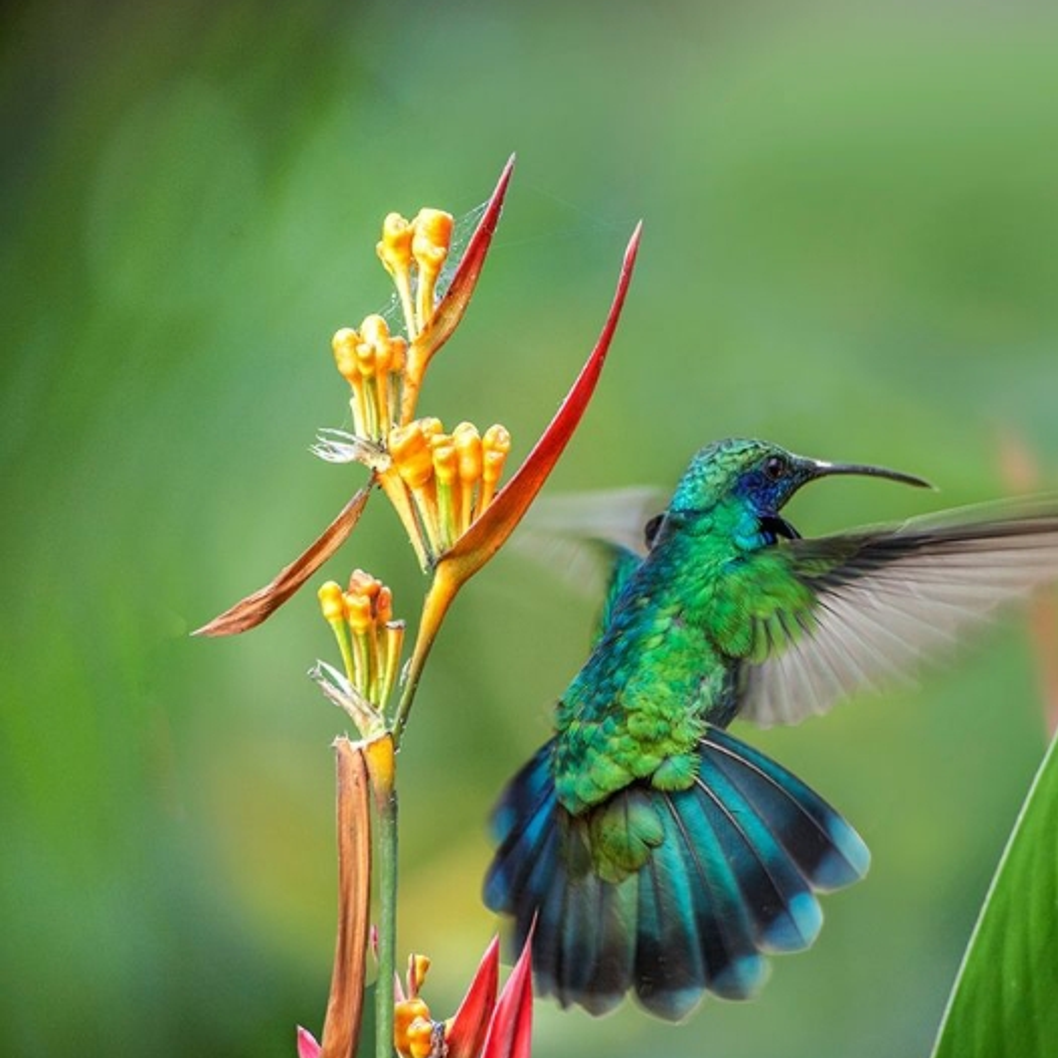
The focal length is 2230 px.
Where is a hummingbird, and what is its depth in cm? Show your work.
Position in the image: (707, 656)
Endpoints: (538, 982), (924, 481)
Size in pixels = sqrt((924 - 538)^2 + (982 - 481)^2) = 632 px
True size ≈ 10.3 cm
Distance = focal length * true size / size in pixels = 2230 * 10.3 / 632 = 36.3 cm
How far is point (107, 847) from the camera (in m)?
0.45
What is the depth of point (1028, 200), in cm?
48.7
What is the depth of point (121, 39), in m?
0.48
